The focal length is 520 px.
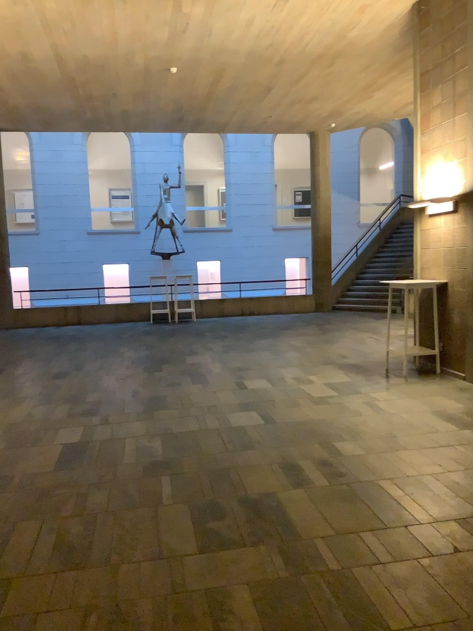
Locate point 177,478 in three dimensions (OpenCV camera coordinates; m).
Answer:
(-0.41, 1.18, 3.67)

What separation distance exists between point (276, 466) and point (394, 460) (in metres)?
0.87

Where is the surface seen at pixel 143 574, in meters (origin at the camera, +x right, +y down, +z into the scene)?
(-0.45, 1.30, 2.57)

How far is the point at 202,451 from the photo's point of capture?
13.7ft

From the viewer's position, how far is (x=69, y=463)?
3959 millimetres

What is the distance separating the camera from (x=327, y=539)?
9.23 feet

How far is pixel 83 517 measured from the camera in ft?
10.3

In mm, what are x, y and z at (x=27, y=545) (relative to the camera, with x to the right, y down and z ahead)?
(-1135, 1286, 2857)

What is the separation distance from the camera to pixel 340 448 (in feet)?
13.5

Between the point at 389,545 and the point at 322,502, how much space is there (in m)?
0.55

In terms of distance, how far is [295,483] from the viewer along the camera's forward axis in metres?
3.53

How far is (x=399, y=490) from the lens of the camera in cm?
337

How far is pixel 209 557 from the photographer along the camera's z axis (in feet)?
8.83

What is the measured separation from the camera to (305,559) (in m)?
2.64
